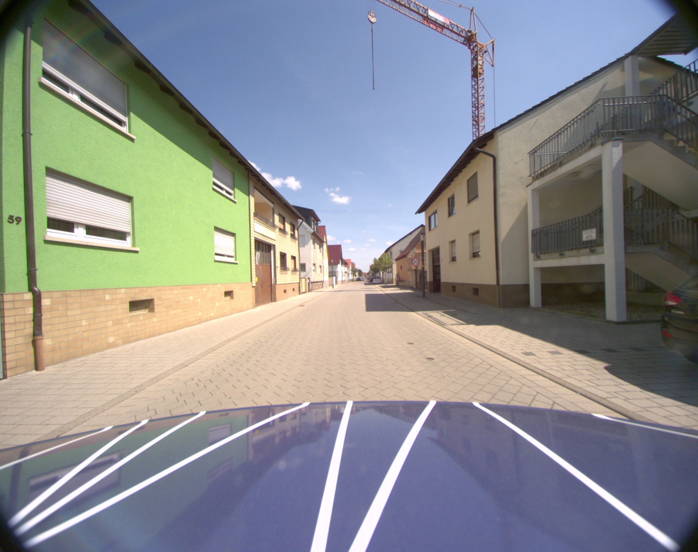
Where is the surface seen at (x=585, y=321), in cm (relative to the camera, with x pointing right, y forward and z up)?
(677, 705, -121)

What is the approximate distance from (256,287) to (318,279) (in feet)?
61.3

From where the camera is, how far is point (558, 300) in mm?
9777

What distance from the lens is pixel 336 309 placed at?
1312 cm

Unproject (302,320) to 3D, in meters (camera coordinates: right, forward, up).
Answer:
(-1.99, 10.27, -1.73)

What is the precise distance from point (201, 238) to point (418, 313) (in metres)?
8.99

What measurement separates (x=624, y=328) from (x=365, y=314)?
7574 millimetres

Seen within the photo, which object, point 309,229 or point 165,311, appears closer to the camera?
point 165,311

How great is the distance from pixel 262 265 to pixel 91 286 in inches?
396

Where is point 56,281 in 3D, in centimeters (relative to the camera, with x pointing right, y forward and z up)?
(-565, 471, -6)

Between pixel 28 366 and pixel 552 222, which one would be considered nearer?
pixel 28 366

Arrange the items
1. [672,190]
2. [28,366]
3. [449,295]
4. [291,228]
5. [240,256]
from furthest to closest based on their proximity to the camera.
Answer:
[291,228] → [449,295] → [240,256] → [672,190] → [28,366]

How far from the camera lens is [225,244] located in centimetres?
1086

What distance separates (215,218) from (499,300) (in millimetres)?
12081

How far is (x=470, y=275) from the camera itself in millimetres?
13024

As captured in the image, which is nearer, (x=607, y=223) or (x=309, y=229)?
(x=607, y=223)

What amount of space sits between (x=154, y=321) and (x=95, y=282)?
1.83 m

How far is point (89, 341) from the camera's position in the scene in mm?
5171

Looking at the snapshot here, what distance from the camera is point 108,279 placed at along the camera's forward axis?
18.6 ft

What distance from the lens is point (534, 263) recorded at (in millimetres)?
9322

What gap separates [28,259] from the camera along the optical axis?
14.1 feet

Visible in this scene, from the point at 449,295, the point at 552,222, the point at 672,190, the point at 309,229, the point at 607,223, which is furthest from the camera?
the point at 309,229

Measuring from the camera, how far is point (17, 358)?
13.5ft
